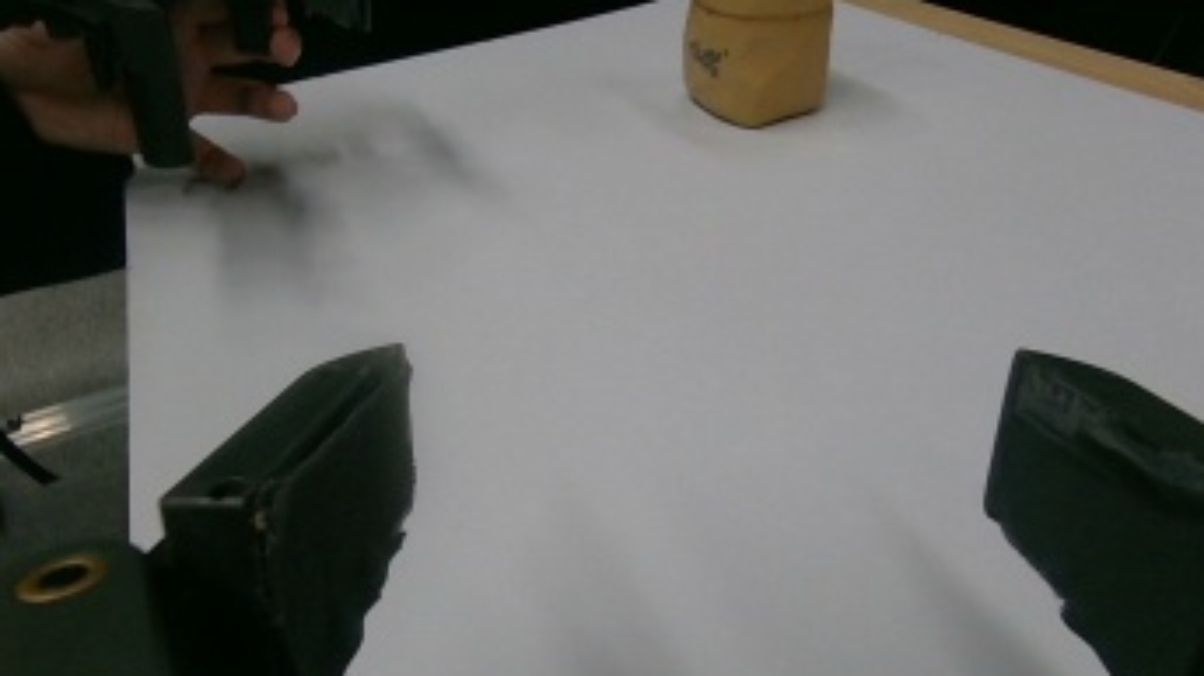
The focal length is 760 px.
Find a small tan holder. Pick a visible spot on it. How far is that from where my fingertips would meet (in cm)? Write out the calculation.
Where the fingertips would meet: pixel (684, 415), depth ≈ 11.2 cm
Small tan holder: pixel (757, 33), depth ≈ 37.6 cm
Ahead = object depth - fingertip depth = 37.6 - 11.2 = 26.4 cm
Right of the fingertips ≈ 5.8 cm
Down from the fingertips ≈ -17.0 cm
Straight-line distance = sqrt(ahead^2 + right^2 + down^2) = sqrt(26.4^2 + 5.8^2 + (-17.0)^2) = 31.9 cm
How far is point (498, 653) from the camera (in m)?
0.186
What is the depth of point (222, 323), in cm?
30.7
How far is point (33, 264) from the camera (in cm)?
131.7
